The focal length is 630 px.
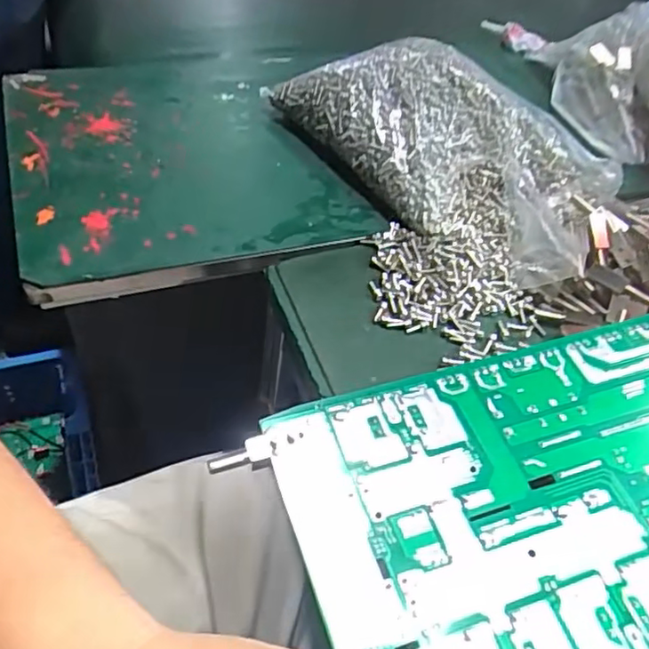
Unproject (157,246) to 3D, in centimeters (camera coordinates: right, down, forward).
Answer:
(-12.8, -6.0, 48.5)

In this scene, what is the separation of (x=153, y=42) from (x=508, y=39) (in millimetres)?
400

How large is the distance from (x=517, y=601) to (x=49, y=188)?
0.453 metres

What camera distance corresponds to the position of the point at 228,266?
48.8 cm

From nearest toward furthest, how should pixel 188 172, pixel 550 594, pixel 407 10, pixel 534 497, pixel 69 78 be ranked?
pixel 550 594 → pixel 534 497 → pixel 188 172 → pixel 69 78 → pixel 407 10

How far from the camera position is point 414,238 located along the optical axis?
0.495m

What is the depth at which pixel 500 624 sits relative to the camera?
29.4 centimetres

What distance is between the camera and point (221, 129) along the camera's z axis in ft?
1.920

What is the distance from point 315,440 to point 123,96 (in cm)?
41.8

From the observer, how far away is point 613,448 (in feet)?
1.167

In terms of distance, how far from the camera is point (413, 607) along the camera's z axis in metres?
0.297

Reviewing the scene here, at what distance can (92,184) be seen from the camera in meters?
0.522

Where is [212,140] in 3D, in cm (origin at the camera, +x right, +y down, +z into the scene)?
(-10.3, -16.9, 57.5)

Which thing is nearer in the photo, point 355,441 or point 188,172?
point 355,441

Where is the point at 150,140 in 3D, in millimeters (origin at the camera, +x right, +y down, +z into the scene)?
(-155, -164, 561)

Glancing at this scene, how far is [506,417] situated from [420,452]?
58mm

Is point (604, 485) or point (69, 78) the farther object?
point (69, 78)

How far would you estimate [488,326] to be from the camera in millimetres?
464

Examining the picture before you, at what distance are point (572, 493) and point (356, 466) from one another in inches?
4.59

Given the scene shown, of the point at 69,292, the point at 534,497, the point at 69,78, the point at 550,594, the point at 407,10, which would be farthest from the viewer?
the point at 407,10

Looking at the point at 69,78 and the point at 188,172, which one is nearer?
the point at 188,172

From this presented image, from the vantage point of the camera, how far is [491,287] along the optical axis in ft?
1.558

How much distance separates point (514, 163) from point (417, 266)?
140 mm
